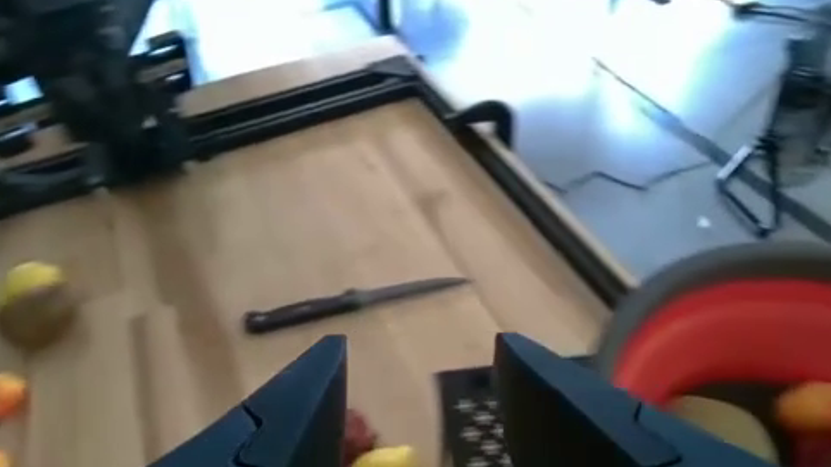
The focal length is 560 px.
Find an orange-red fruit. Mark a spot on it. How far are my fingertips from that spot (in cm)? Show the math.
Where the fingertips would meet: at (431, 352), depth ≈ 10.9 cm
Orange-red fruit: at (816, 405), depth ≈ 25.3 cm
Ahead = object depth − fingertip depth = 25.3 − 10.9 = 14.4 cm
Right of the fingertips ≈ 19.1 cm
Down from the fingertips ≈ 5.0 cm
Total distance = √(ahead² + right² + down²) = √(14.4² + 19.1² + 5.0²) = 24.4 cm
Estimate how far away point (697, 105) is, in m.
2.19
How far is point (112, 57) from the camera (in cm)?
47.6
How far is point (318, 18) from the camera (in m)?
2.91
